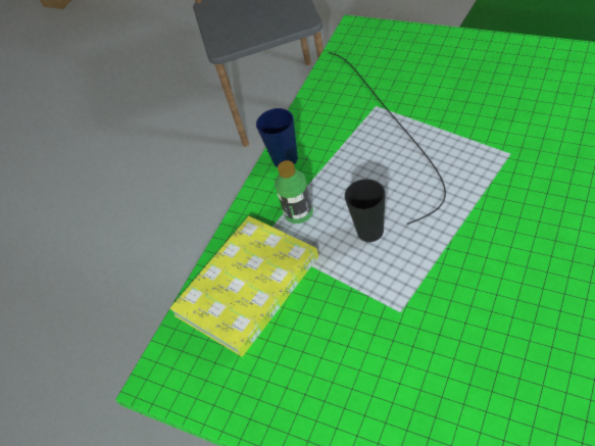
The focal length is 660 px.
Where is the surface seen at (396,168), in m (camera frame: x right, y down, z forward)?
(0.195, -0.107, 1.300)

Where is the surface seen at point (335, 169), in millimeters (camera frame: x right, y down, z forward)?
(76, -107, 1327)

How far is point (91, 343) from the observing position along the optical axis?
2285 millimetres

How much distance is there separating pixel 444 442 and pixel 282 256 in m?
0.419

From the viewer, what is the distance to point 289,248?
119.5 centimetres

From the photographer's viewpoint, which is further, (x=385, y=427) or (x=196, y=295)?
(x=196, y=295)

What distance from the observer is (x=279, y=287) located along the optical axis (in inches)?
45.19

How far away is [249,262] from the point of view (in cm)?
119.1

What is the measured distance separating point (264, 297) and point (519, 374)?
1.410ft

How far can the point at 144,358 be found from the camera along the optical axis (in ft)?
3.738

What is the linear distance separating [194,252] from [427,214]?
138.7 centimetres

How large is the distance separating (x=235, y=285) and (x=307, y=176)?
293mm

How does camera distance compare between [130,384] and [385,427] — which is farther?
[130,384]

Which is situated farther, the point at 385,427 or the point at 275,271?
the point at 275,271

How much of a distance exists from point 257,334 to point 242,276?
0.113m

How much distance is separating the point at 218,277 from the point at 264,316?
0.124 metres

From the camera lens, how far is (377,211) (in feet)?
3.699

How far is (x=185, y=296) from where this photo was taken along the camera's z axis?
1171 millimetres

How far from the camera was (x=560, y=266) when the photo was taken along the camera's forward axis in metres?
1.105

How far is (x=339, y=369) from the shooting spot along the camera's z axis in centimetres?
106.3

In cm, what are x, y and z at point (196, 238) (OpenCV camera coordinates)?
(-38.2, 5.8, 248.9)
